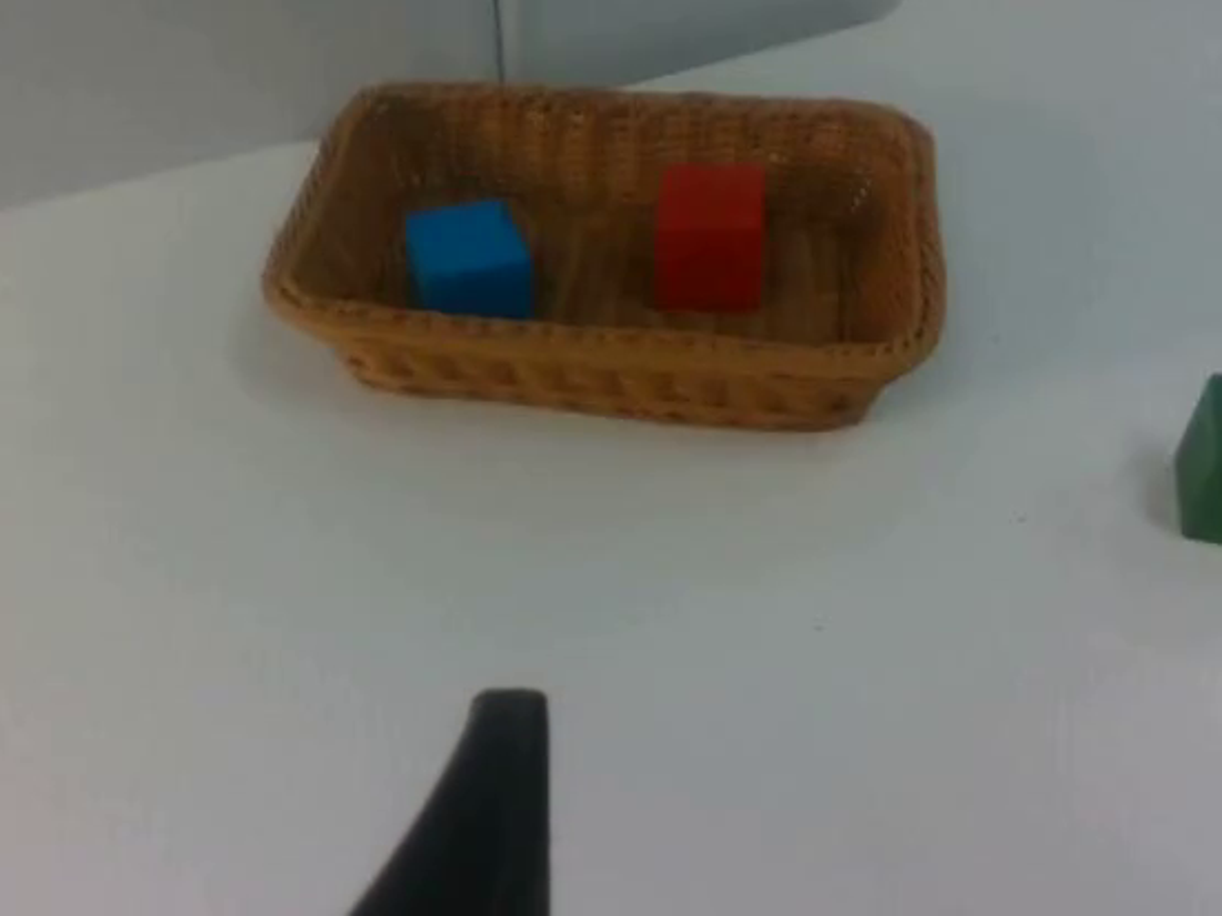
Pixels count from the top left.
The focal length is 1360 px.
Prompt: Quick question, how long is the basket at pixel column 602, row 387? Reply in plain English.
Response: It's 294 mm long.

